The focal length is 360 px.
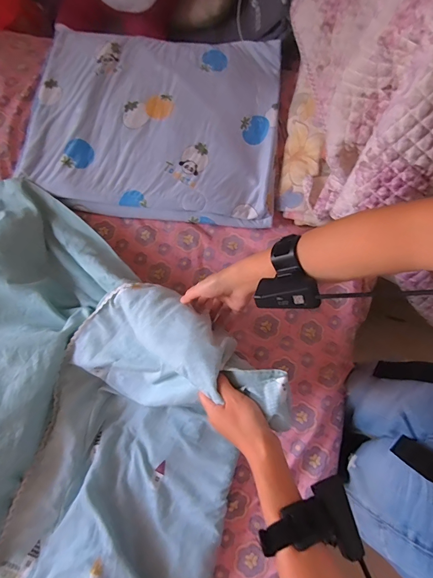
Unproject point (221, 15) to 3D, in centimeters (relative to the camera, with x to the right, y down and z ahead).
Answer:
(1.6, -81.6, 106.7)

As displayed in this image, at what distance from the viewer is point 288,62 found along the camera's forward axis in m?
1.006

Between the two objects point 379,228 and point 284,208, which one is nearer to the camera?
point 379,228

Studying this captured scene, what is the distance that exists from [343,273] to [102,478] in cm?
58.7

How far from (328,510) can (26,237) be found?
74.5cm

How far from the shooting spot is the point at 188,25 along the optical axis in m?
1.087

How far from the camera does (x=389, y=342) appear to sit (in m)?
1.256

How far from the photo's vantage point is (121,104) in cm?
89.1

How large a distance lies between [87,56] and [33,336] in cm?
73.4

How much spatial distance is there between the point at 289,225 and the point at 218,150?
0.249 metres

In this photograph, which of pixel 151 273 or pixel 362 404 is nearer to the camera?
pixel 362 404

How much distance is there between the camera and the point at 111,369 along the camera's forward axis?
681 mm

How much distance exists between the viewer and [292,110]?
83.7 centimetres

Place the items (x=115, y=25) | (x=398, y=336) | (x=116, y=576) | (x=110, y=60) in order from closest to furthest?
(x=116, y=576) → (x=110, y=60) → (x=115, y=25) → (x=398, y=336)

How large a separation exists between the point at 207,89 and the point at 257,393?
793mm

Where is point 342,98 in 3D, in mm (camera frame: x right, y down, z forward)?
(221, -333, 626)

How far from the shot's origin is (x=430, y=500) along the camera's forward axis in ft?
1.498

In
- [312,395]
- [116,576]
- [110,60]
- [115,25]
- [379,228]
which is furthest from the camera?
[115,25]

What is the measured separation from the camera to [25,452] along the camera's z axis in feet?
2.177

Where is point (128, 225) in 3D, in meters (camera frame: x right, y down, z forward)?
(-0.207, -0.151, 0.843)

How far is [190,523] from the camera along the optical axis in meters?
0.647

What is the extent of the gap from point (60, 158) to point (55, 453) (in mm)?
654

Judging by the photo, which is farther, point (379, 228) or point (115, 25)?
point (115, 25)
